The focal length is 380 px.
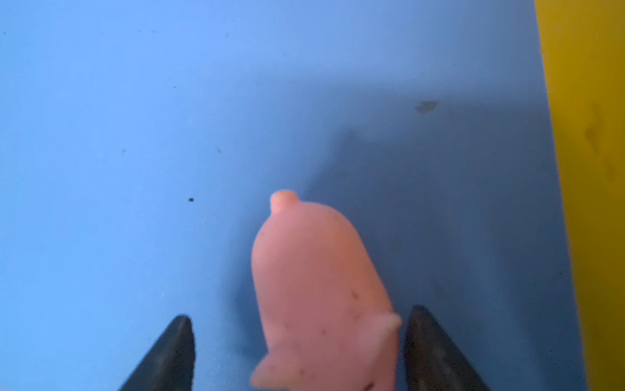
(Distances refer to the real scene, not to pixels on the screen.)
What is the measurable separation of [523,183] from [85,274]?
14.1cm

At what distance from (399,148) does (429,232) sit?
24 mm

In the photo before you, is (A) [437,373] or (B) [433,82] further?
(B) [433,82]

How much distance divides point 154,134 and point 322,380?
0.310 feet

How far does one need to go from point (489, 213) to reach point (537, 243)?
0.01 meters

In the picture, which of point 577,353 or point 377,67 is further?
point 377,67

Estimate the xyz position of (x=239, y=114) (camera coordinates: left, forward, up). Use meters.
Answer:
(0.026, 0.129, 0.028)

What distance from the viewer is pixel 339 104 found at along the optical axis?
4.84 inches

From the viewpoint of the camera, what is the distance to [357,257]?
97mm

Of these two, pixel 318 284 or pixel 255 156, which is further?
pixel 255 156

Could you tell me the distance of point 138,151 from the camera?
0.13m

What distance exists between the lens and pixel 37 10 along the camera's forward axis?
0.16 m

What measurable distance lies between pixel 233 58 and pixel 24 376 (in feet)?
0.40

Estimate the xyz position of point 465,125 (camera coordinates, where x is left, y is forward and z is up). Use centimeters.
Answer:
(-4.6, 11.5, 2.1)

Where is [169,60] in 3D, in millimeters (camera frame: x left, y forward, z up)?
(57, 139, 50)

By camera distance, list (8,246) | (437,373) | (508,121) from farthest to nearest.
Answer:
(8,246)
(508,121)
(437,373)

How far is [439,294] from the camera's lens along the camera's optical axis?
110 millimetres

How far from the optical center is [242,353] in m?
0.12

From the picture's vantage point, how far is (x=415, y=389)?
0.324 feet

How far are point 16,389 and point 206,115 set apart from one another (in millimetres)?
103

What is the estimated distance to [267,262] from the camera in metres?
0.10

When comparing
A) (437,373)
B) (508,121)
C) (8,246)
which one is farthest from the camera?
(8,246)

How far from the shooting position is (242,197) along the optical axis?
124 millimetres
